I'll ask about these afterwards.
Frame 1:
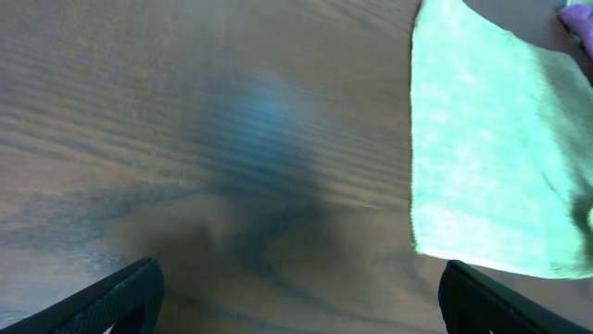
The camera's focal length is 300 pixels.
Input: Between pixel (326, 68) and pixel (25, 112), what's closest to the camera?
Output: Pixel (25, 112)
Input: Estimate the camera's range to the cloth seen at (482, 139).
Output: 0.288 m
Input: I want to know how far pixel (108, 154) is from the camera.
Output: 0.170 m
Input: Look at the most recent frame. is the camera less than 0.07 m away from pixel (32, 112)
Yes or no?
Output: No
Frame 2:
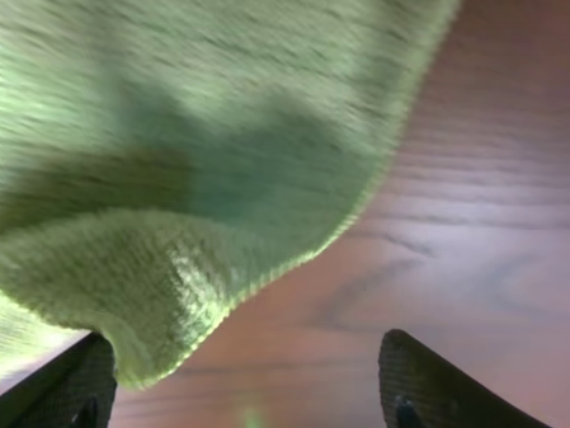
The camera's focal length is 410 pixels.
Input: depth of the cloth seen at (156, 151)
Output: 0.122 m
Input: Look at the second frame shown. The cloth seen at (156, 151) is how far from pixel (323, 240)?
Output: 0.076 m
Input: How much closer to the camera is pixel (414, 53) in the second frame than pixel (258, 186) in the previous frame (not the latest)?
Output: 0.057 m
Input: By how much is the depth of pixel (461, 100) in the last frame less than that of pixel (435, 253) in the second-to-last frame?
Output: 0.067 m
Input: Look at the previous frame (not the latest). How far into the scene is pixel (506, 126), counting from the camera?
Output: 0.310 m
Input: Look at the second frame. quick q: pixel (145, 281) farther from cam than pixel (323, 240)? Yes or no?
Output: No
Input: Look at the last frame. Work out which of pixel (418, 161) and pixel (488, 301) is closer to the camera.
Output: Pixel (418, 161)
